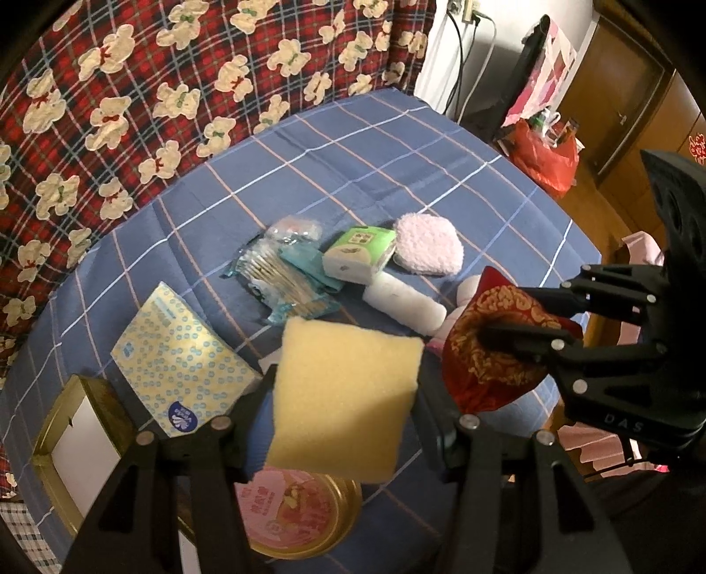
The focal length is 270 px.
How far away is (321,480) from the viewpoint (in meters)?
0.159

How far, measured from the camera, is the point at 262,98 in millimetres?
332

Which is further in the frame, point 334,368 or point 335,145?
point 335,145

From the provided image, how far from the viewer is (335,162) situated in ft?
1.157

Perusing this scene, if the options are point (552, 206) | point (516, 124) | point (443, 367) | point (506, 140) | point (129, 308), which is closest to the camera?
point (443, 367)

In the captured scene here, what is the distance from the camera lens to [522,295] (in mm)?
130

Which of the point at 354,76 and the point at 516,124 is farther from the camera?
the point at 516,124

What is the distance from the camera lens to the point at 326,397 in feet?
0.319

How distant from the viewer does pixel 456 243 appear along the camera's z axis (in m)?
0.267

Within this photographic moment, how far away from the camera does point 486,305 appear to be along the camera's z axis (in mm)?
137

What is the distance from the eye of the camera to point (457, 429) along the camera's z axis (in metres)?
0.073

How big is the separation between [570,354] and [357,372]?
9.9 centimetres

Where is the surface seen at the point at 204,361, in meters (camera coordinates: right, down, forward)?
(-0.109, 0.046, 0.184)

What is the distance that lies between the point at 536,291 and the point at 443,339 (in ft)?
0.350

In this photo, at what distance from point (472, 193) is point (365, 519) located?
43.2 cm

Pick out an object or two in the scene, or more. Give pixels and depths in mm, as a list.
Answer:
- shiny gold metal tin (304, 511): 149 mm
- printed tissue pack (186, 366): 181 mm
- counter (353, 168): 350 mm

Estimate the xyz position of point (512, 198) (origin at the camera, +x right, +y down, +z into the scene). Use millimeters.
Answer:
(273, -169, 356)

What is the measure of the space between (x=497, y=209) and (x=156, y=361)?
0.456 meters
